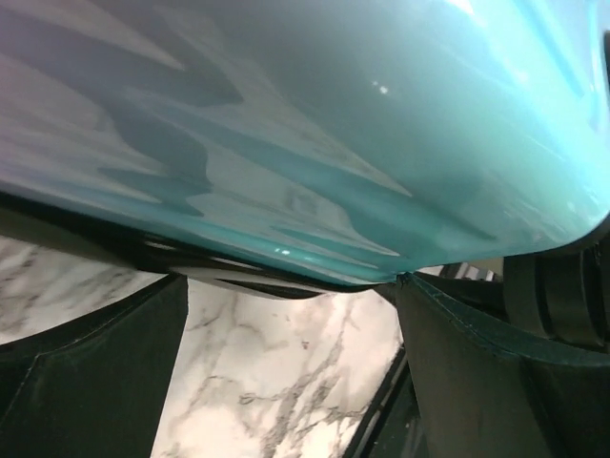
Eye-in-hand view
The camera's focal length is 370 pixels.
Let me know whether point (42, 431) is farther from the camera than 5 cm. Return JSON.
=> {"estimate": true}
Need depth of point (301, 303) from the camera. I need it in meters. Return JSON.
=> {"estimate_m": 0.328}
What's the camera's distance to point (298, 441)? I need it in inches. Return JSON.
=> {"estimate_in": 12.3}
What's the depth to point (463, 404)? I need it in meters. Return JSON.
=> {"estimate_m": 0.085}
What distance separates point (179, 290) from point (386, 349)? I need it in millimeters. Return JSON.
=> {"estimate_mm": 312}
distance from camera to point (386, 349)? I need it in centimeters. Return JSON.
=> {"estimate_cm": 40.2}
